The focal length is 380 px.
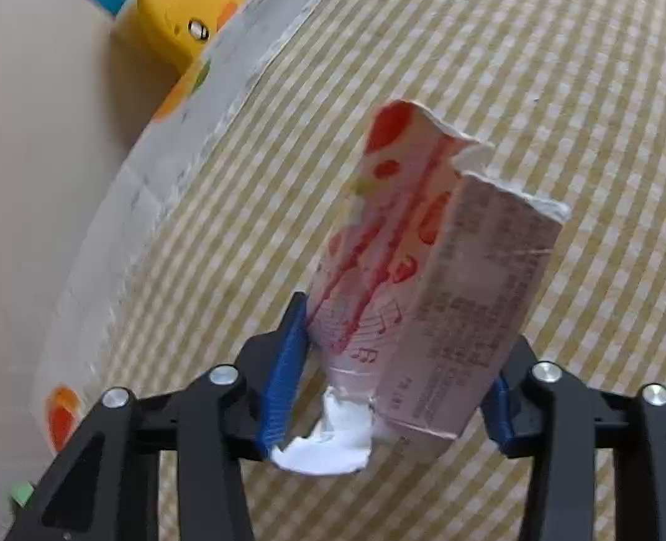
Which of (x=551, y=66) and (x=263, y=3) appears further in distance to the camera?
(x=263, y=3)

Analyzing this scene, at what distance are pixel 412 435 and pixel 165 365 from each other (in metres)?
0.130

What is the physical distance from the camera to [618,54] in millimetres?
111

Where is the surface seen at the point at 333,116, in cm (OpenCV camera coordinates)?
(-0.1, -6.5, 15.4)

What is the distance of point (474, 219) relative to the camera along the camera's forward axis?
0.222 feet

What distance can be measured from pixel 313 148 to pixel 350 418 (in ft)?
0.358

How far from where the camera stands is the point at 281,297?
0.153m

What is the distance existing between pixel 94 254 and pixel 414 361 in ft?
0.679

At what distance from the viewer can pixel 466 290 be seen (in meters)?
0.072

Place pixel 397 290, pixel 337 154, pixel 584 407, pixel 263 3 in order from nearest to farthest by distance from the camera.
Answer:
pixel 584 407
pixel 397 290
pixel 337 154
pixel 263 3

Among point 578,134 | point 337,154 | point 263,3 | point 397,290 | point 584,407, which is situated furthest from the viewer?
point 263,3

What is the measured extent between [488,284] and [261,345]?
0.191 ft

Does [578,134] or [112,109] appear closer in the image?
[578,134]

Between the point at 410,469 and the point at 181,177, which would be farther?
the point at 181,177

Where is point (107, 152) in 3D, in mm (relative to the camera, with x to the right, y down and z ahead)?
(-308, -141, 433)

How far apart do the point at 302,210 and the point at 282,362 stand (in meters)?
0.077

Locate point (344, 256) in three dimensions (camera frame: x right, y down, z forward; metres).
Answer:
(0.003, -0.004, 0.096)

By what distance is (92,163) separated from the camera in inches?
16.31

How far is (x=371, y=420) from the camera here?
3.65 inches

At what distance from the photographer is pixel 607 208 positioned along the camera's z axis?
11.1 cm

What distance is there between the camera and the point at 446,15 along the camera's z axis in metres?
0.141

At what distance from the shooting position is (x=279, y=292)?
153 millimetres

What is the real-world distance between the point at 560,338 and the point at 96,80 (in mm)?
537
